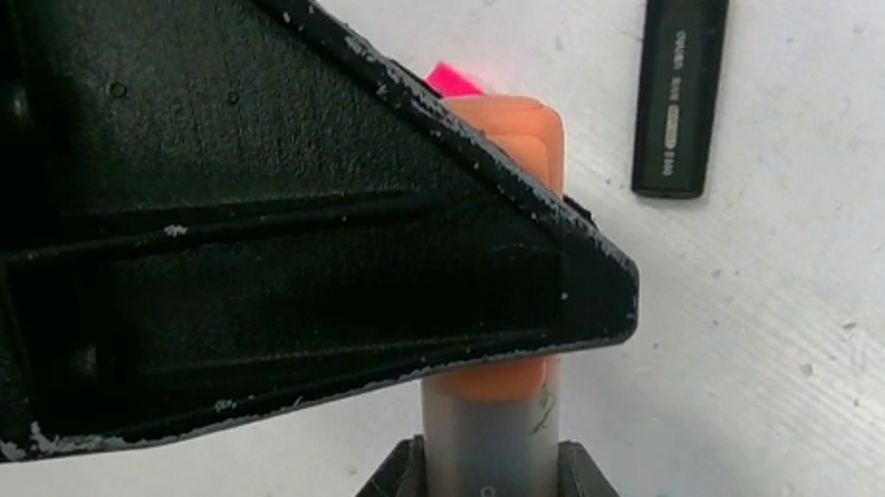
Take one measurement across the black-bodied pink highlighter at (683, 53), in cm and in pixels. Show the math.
Actual span ≈ 2.5 cm
Edge pixels: (643, 50), (720, 57)
Span in the image = √((720 - 643)² + (57 - 50)²) = 77 px
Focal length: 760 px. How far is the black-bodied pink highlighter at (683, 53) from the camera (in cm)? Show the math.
Distance from the camera = focal length × actual span / span in the image = 760 × 2.5 / 77 = 24.7 cm
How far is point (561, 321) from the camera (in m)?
0.10
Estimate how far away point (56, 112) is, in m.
0.08
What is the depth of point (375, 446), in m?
0.28
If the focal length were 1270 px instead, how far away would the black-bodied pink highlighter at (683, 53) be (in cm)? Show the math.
Distance from the camera = focal length × actual span / span in the image = 1270 × 2.5 / 77 = 41.2 cm
